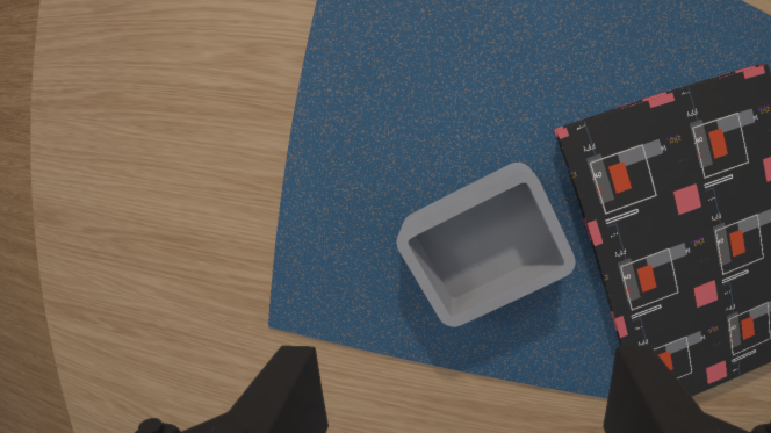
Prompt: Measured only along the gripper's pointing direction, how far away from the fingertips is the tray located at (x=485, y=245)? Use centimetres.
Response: 23.5 cm

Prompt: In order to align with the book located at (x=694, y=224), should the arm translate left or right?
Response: Right

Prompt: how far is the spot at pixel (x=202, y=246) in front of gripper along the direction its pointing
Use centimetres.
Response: 23.8 cm

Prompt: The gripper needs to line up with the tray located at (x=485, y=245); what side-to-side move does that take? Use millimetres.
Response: Right by 14 mm

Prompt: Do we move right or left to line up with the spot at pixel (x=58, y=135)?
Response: Left

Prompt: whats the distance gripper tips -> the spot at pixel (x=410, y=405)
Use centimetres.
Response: 30.5 cm

